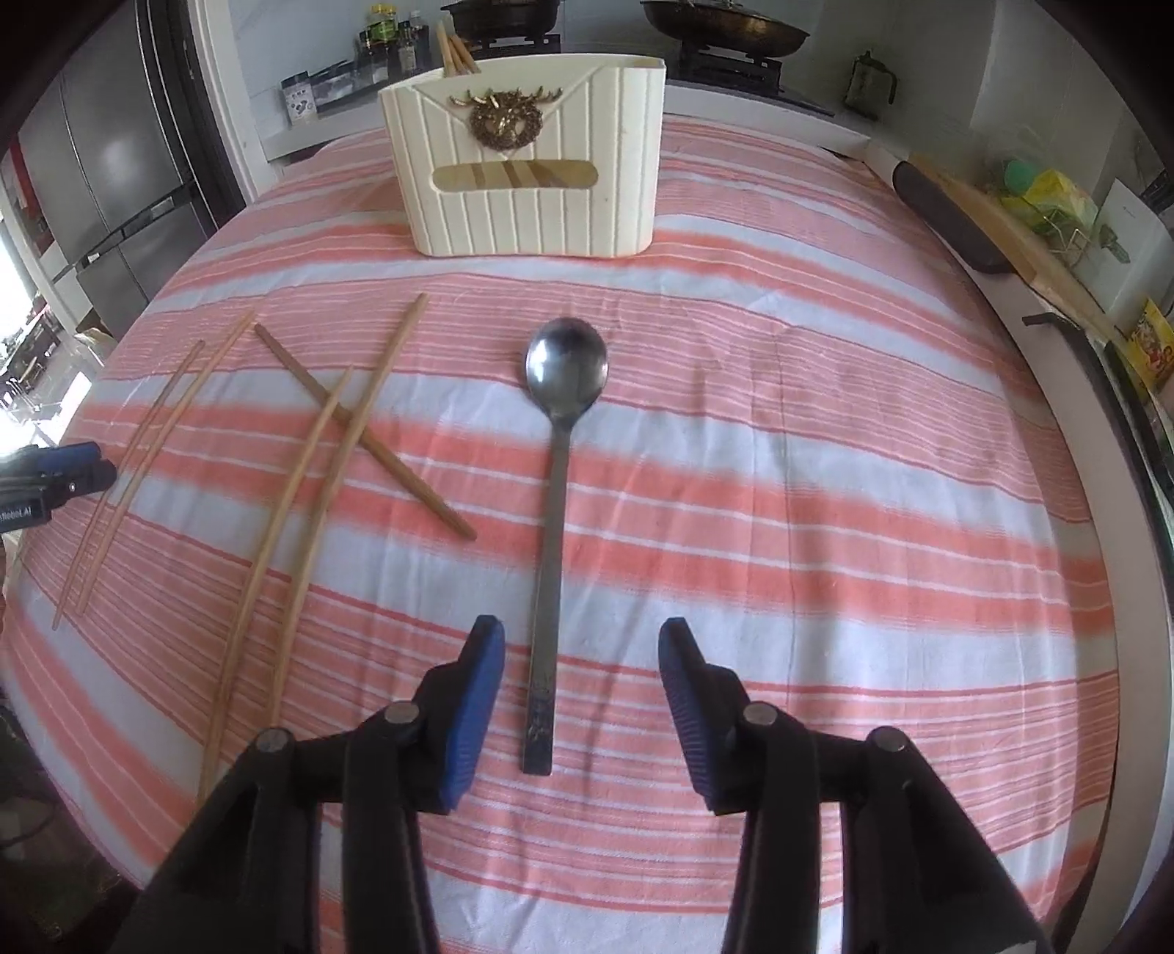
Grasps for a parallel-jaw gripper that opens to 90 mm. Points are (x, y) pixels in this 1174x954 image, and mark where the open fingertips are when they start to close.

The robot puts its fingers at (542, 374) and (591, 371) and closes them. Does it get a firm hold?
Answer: No

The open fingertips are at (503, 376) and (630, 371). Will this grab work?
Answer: Yes

